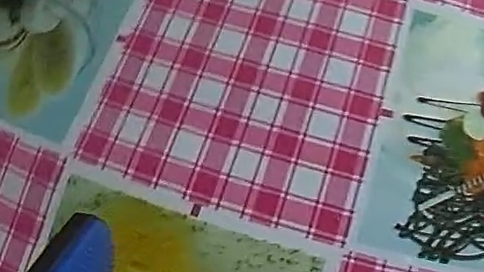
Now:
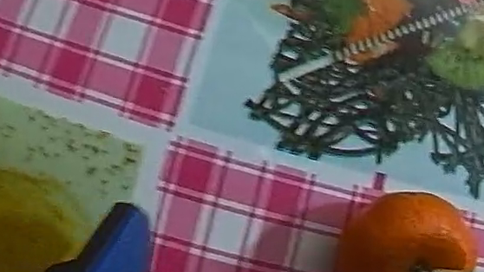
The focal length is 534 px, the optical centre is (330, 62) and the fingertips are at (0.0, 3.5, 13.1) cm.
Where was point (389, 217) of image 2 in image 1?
out of view
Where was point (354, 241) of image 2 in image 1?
out of view
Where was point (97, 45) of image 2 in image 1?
[286, 188]
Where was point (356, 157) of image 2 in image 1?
[473, 260]
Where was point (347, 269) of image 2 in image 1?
out of view
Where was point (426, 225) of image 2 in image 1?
out of view
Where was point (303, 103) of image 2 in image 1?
[435, 224]
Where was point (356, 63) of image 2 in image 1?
[471, 194]
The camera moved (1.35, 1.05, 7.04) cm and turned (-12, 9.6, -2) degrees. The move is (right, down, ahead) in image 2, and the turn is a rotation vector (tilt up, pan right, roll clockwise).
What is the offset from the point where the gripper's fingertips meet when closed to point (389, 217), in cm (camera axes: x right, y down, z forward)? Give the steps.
In image 1: out of view, so can't triangulate
Estimated depth ≈ 13.2 cm
Right of the camera ≈ 1.5 cm
Down from the camera ≈ 4.0 cm
From the fingertips = (right, down, depth) - fingertips = (1.5, 4.0, 13.2) - (0.0, 3.5, 13.1) = (1.5, 0.5, 0.1) cm
Would closing now pinch that exact spot? yes
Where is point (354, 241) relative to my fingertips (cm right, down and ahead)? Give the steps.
In image 1: out of view, so can't triangulate
Estimated depth ≈ 13.3 cm
Right of the camera ≈ 0.6 cm
Down from the camera ≈ 4.7 cm
From the fingertips = (right, down, depth) - fingertips = (0.6, 4.7, 13.3) - (0.0, 3.5, 13.1) = (0.6, 1.2, 0.2) cm
Would closing now pinch that exact spot? maybe
